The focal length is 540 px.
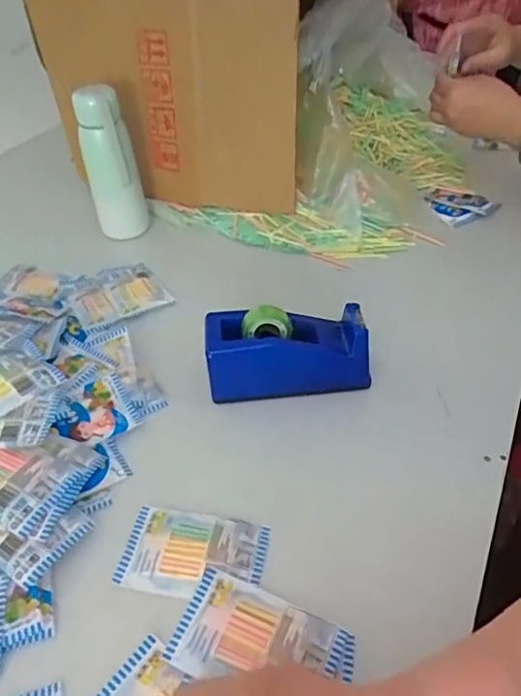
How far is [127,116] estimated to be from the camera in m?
0.72

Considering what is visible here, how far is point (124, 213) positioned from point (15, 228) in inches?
10.52

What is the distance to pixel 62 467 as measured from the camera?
1.414 feet

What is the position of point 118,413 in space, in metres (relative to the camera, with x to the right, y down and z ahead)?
(-0.129, 0.060, 0.496)

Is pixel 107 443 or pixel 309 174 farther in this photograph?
pixel 309 174

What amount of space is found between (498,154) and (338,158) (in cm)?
29.9

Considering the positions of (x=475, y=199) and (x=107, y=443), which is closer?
(x=107, y=443)

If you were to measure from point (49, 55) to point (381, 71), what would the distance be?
19.31 inches

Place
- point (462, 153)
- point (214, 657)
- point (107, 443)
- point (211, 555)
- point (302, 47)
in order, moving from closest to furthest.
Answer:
point (214, 657), point (211, 555), point (107, 443), point (302, 47), point (462, 153)

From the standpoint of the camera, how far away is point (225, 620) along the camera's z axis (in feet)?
1.17

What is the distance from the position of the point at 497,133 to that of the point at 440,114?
3.59 inches

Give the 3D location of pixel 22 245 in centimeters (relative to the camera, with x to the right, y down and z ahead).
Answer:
(-38.8, -16.7, 88.8)

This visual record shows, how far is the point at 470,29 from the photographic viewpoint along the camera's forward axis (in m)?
0.68

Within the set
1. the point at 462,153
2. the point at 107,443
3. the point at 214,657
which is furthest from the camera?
the point at 462,153

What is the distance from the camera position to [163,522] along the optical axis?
0.42 meters

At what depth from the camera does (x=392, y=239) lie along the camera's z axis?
687 millimetres

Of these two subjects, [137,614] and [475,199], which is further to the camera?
[475,199]

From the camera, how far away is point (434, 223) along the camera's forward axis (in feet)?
2.35

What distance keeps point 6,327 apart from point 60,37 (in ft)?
1.36

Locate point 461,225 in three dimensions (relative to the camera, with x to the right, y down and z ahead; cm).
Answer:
(26.5, -16.1, 71.6)

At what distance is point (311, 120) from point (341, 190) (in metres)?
0.09

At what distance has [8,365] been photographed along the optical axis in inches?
18.91

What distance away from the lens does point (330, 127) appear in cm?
66.8
